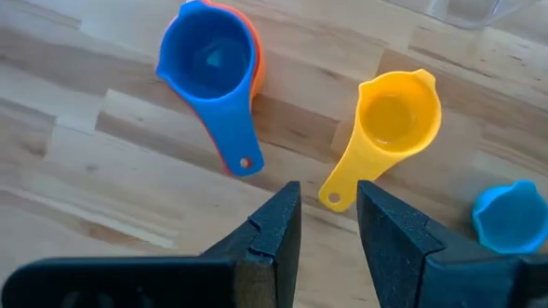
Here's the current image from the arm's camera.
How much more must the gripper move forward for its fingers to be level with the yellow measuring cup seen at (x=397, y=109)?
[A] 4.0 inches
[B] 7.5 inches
B
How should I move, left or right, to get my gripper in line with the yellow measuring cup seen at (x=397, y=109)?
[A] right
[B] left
A
